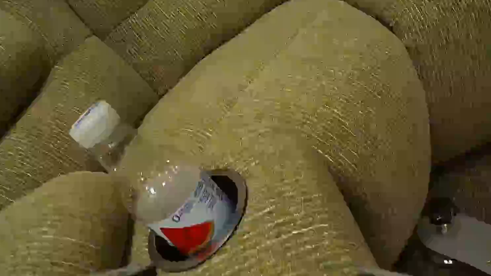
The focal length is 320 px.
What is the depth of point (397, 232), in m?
0.547
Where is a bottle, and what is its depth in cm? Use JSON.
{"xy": [169, 194], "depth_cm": 23.9}
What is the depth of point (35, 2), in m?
0.608
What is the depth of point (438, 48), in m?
0.524
